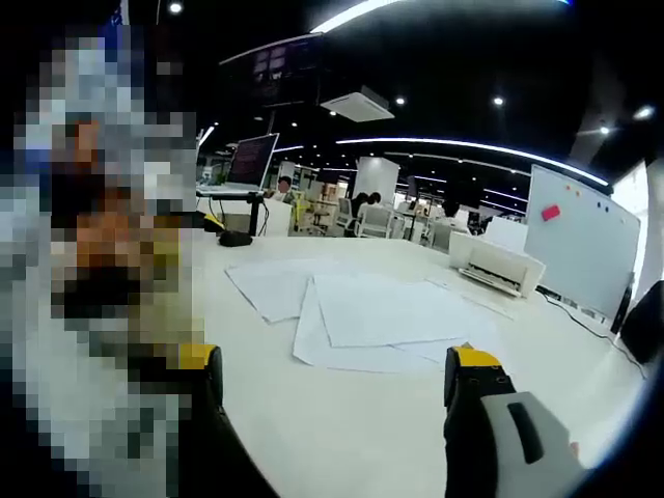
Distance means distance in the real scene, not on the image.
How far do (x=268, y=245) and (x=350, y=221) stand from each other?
3309mm

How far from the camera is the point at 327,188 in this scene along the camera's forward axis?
17.737 feet

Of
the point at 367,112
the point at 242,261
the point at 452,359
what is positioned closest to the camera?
the point at 452,359

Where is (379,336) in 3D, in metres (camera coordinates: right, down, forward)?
(0.064, 0.120, 0.286)

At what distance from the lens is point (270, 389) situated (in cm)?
16.8

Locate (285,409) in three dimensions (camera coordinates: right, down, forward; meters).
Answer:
(-0.041, 0.137, 0.150)

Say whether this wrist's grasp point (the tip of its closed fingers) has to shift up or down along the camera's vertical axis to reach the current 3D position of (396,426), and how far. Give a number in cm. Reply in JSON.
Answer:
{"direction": "down", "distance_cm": 10.2}

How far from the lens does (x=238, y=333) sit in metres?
0.235

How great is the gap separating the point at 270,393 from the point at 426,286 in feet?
1.549

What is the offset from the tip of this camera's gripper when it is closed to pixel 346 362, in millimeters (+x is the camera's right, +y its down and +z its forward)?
(3, 72, 99)

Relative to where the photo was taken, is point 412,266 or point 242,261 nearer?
point 242,261

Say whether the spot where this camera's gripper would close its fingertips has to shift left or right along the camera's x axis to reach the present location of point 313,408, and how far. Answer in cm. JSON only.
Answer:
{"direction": "left", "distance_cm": 2.9}

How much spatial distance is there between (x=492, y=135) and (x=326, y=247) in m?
4.268

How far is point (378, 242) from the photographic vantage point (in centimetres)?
100.7

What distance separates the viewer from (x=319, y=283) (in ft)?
1.421

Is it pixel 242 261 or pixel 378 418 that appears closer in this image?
pixel 378 418

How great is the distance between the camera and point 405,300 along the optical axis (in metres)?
0.422

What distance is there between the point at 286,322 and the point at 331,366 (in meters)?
0.096

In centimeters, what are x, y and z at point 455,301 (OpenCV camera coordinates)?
(29.3, 11.9, 45.4)

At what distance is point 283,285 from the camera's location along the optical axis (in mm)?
394

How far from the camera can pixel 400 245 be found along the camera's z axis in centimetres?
105.5

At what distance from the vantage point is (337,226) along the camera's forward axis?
438.1 cm

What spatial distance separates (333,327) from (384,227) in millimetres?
3249

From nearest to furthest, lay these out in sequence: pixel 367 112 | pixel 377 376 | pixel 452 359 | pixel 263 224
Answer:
pixel 452 359 → pixel 377 376 → pixel 263 224 → pixel 367 112

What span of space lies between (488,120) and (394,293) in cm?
392.2

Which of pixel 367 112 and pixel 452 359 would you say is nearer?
pixel 452 359

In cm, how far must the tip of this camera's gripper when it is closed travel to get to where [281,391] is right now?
10.5
